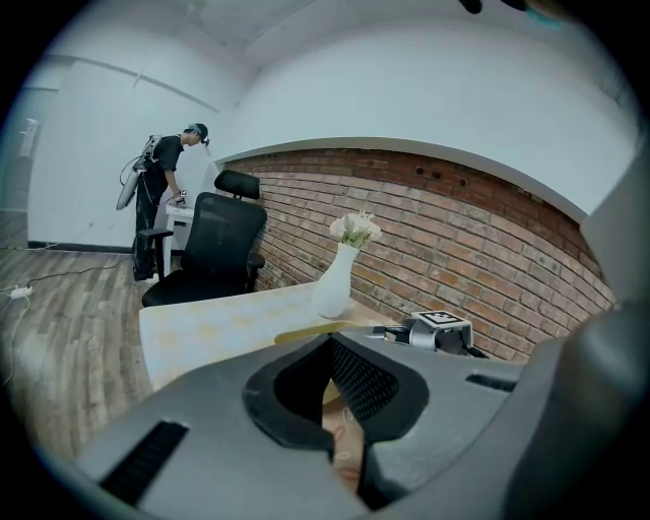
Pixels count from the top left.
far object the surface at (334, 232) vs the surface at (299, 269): the surface at (299, 269)
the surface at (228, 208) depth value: 94.0 centimeters
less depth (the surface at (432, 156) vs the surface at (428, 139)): the surface at (428, 139)
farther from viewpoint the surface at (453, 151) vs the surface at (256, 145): the surface at (256, 145)
